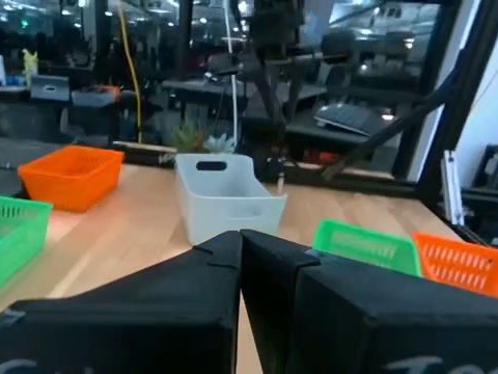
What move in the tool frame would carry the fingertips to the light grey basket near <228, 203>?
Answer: 17 mm to the right; 111 mm down; 315 mm forward
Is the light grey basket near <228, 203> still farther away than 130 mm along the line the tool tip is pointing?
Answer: yes
